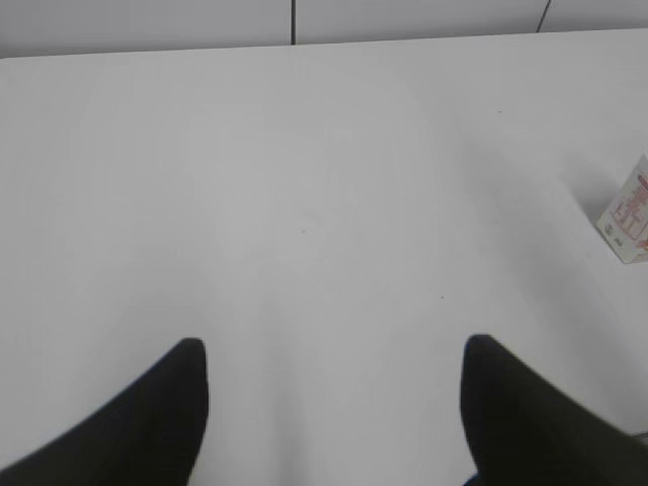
Question: Side of the bottle at [632, 214] with respect to the end effector: left or right? Tell me briefly.
Answer: Right, no doubt.

Question: Measured only along the gripper's pointing direction, how far away from the fingertips is the bottle at [632, 214]? Tell me briefly.
Answer: Something like 322 millimetres.

